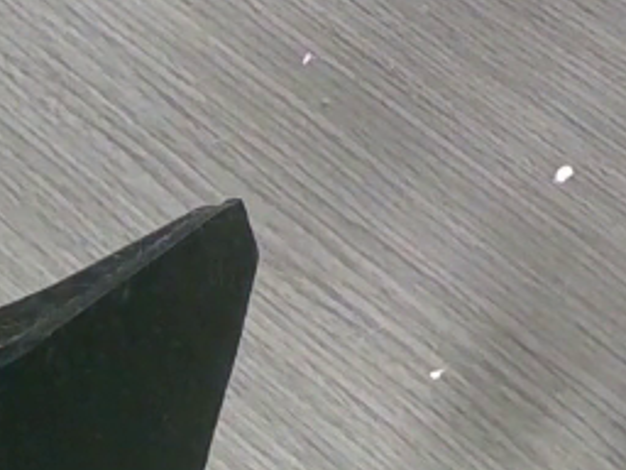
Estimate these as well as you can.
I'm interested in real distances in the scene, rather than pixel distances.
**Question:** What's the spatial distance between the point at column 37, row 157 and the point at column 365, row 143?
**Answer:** about 9.8 cm

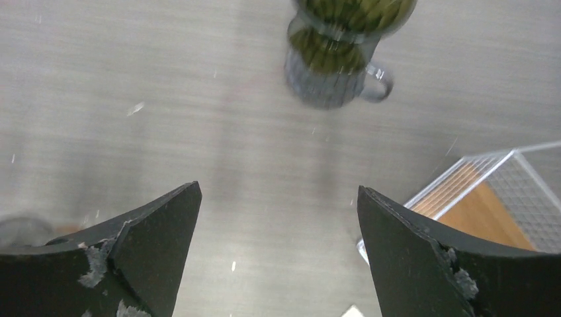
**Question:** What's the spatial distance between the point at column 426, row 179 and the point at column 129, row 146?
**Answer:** about 40.0 cm

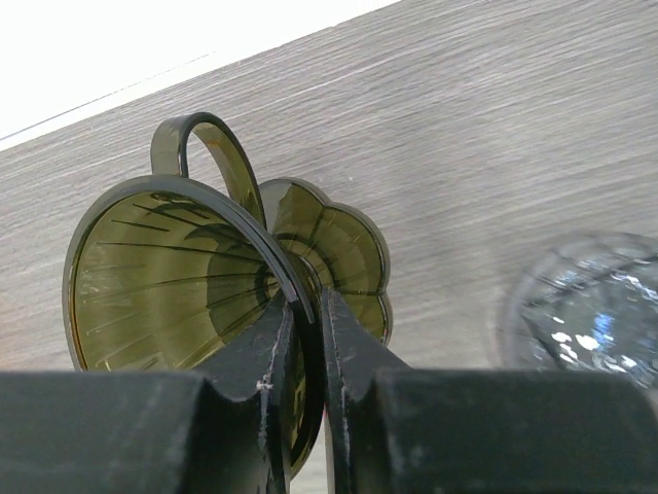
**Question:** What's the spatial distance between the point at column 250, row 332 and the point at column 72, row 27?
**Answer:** about 30.9 cm

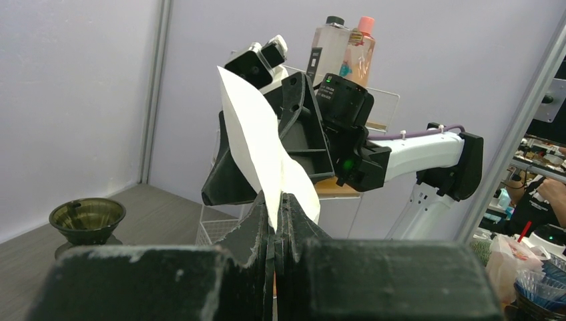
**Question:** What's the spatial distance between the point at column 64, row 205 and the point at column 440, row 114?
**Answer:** about 86.2 cm

